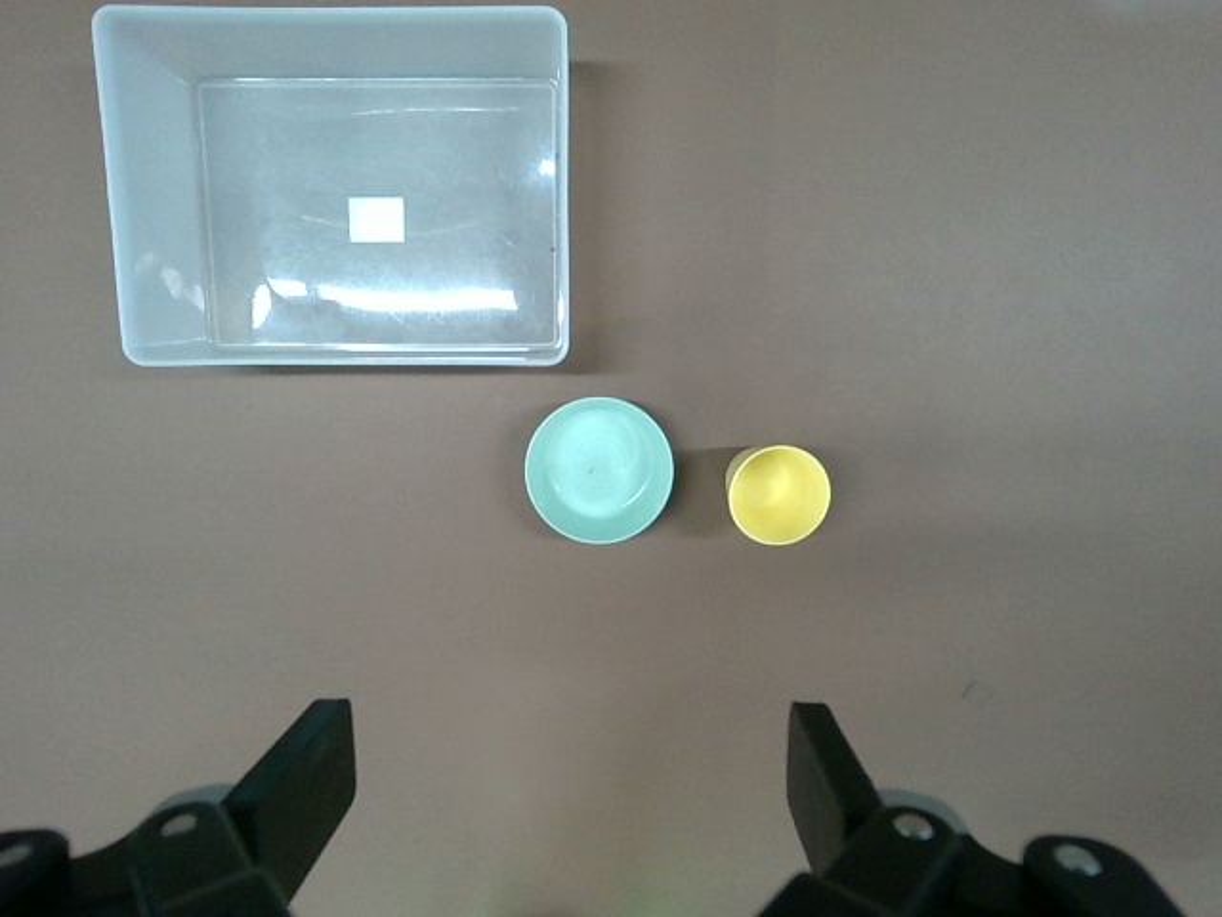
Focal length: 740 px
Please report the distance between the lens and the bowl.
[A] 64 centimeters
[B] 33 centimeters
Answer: [A] 64 centimeters
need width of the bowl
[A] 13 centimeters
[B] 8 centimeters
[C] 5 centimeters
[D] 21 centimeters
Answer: [A] 13 centimeters
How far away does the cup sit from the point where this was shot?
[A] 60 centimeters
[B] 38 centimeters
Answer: [A] 60 centimeters
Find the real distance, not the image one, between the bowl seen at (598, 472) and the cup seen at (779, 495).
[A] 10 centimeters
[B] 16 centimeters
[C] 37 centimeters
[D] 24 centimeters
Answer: [B] 16 centimeters
